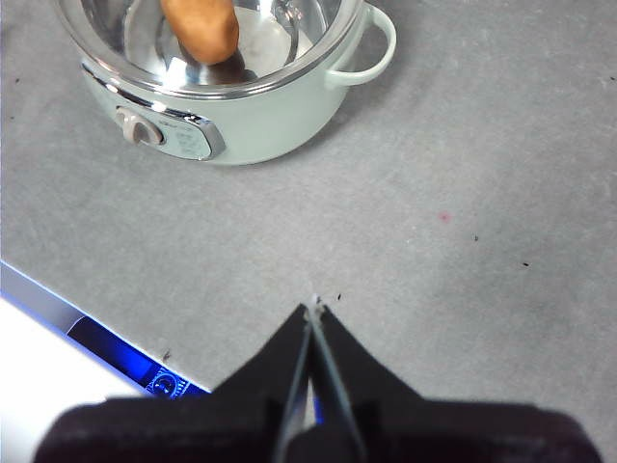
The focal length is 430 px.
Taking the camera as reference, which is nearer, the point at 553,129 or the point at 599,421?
the point at 599,421

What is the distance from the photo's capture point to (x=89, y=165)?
1.399 feet

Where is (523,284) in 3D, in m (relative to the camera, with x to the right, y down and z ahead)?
(0.201, 0.052, 0.423)

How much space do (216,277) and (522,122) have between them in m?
0.356

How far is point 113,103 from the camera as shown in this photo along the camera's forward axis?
1.122ft

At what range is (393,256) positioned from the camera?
0.423 m

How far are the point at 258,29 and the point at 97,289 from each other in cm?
30.4

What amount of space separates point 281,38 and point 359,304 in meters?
0.285

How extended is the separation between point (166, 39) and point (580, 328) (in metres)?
0.481

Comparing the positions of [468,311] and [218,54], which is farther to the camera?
[468,311]

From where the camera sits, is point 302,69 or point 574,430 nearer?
point 574,430

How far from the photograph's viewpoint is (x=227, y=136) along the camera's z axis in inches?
13.75

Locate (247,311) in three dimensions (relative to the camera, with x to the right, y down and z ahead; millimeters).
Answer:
(-64, 75, 402)

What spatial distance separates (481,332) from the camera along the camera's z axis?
41.0cm

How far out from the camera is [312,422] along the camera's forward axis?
0.265 meters

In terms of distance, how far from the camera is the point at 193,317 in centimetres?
39.8

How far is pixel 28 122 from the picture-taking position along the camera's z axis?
0.433m

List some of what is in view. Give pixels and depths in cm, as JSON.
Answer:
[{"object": "oval orange-brown rough-skinned potato", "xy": [201, 27], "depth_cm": 35.7}]
